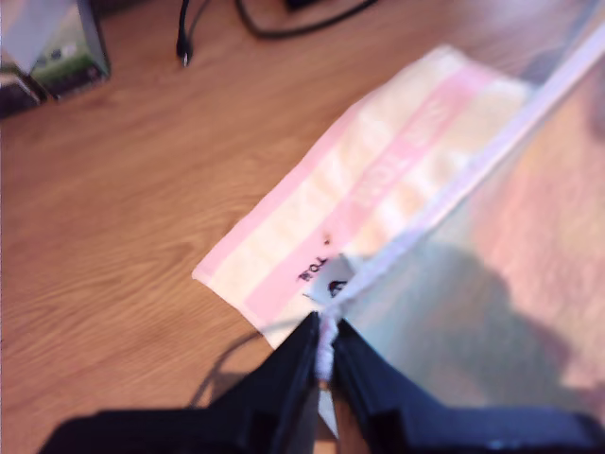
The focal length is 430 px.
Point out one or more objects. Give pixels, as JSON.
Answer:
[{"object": "pink lettered band", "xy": [378, 189]}]

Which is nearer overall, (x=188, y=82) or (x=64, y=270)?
(x=64, y=270)

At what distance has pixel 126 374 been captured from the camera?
0.251 meters

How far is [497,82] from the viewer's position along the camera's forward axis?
28.7 cm

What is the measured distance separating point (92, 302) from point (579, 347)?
27.7 centimetres

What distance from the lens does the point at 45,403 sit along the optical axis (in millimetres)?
253

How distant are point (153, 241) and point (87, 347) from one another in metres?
0.075

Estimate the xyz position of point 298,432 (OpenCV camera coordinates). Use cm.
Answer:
(-0.2, 4.2, 9.1)

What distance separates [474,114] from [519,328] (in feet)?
0.464

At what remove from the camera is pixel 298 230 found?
0.881 ft

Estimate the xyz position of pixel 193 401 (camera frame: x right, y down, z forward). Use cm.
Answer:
(-6.4, 9.4, 23.7)

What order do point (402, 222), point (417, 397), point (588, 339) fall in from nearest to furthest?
1. point (417, 397)
2. point (588, 339)
3. point (402, 222)

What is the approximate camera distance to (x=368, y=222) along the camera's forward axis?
0.262 m

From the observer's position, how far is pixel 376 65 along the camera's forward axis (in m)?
0.313

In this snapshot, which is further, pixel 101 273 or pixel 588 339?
pixel 101 273

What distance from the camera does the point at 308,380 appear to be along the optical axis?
0.330 ft

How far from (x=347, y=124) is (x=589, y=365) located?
7.75 inches

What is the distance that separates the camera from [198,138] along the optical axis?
1.037 ft
